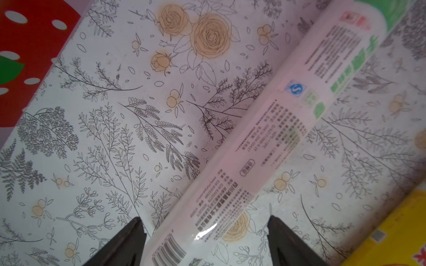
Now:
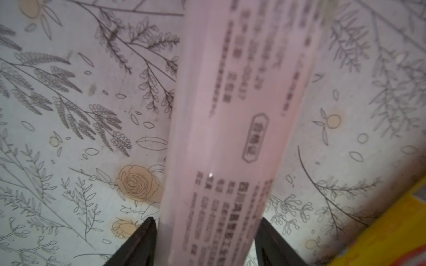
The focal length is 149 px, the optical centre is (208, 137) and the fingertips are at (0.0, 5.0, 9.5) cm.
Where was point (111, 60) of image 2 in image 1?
[204, 132]
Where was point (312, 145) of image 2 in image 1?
[309, 195]
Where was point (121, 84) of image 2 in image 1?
[206, 144]
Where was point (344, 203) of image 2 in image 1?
[330, 238]
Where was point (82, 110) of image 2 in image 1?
[180, 153]
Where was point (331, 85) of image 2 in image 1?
[319, 163]
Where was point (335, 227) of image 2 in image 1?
[324, 256]
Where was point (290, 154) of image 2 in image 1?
[295, 198]
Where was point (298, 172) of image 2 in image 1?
[300, 211]
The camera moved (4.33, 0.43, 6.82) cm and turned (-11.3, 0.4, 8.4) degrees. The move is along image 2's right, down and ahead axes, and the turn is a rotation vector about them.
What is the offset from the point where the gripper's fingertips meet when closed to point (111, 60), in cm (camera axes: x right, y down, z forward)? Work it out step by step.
Same point in image 1: (204, 132)
Lens distortion: small
Without the rotation = (204, 132) rotated by (11.3, -0.4, -8.4) degrees = (200, 103)
Parallax in x = 200 − 111 = 89 px
Pixels from centre = 200 − 208 = -8 px
Depth = (focal length × move right − pixels from centre × move ahead) ÷ parallax = (149 × 4.33 − (-8) × 6.82) ÷ 89 = (645.17 − (-54.56)) ÷ 89 = 699.73 ÷ 89 = 7.9 cm
Right of the camera ≈ -5.1 cm
Down from the camera ≈ -3.8 cm
From the fingertips = (right, down, depth) − fingertips = (-5.1, -3.8, 7.9) − (0.0, 5.0, 9.5) = (-5.1, -8.8, -1.6) cm
Between the fingers? no
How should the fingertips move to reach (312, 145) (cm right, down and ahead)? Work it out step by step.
Same point in image 1: (309, 195)
Lens distortion: small
Without the rotation = (309, 195) rotated by (11.3, -0.4, -8.4) degrees = (308, 149)
Parallax in x = 308 − 312 = -4 px, too small to triangulate
Estimated depth ≈ 9.1 cm
Right of the camera = (x − centre x) × depth ÷ focal length = (312 − 208) × 9.1 ÷ 149 = 6.4 cm
Down from the camera = (y − centre y) × depth ÷ focal length = (145 − 137) × 9.1 ÷ 149 = 0.5 cm
From the fingertips = (right, down, depth) − fingertips = (6.4, 0.5, 9.1) − (0.0, 5.0, 9.5) = (6.4, -4.5, -0.4) cm
Between the fingers? no
